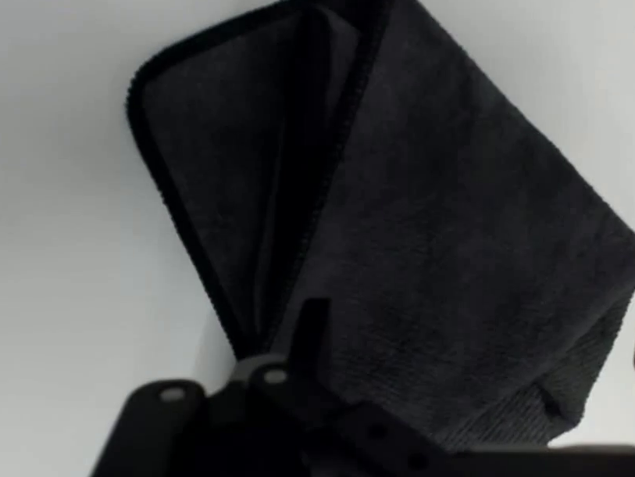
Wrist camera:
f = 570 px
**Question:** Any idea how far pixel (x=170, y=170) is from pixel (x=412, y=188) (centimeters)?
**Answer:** 8.7 cm.

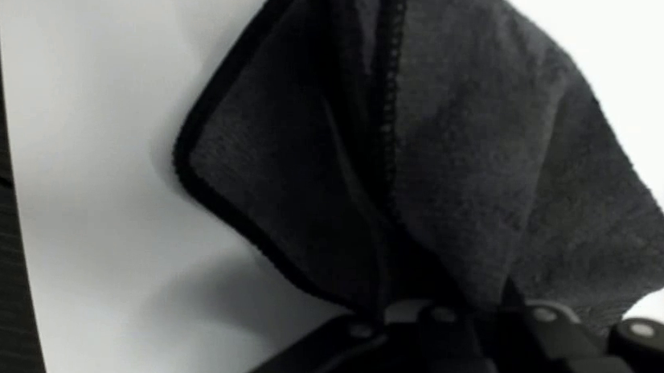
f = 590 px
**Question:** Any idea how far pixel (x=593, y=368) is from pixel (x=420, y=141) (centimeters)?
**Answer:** 6.5 cm.

